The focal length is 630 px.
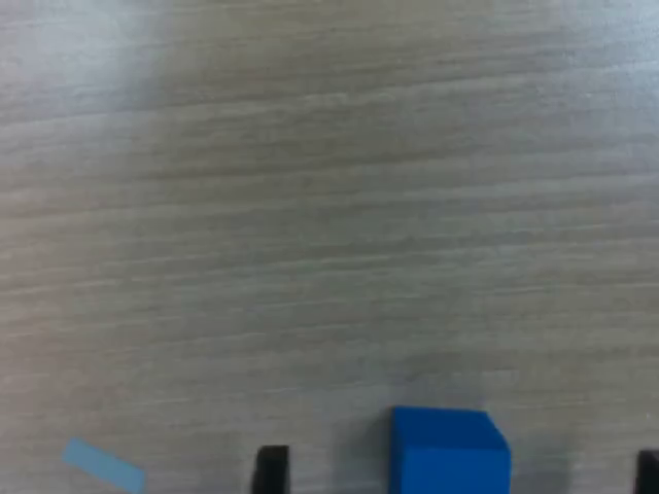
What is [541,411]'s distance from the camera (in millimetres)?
170

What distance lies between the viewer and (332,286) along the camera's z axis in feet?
0.544

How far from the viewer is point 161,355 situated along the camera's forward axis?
169 millimetres

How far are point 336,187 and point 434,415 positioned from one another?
6.5cm

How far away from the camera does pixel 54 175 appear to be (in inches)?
6.39

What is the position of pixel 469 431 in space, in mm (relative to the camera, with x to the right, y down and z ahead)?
(34, 45, 155)

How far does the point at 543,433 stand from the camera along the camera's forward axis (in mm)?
171

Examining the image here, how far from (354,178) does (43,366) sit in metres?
0.097

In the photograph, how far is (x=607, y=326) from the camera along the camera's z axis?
16.7 cm

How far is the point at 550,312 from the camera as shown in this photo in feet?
0.546

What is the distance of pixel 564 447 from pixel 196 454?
0.100 meters

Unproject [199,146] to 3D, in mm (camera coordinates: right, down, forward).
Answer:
(-33, -26, 161)

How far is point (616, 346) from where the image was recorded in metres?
0.168

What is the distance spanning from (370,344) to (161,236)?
6.2cm

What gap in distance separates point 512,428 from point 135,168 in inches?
4.77

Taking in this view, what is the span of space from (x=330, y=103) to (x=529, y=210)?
5.8 cm

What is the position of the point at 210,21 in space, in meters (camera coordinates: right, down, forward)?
(-0.029, -0.056, 0.157)

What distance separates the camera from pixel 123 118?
0.526 ft
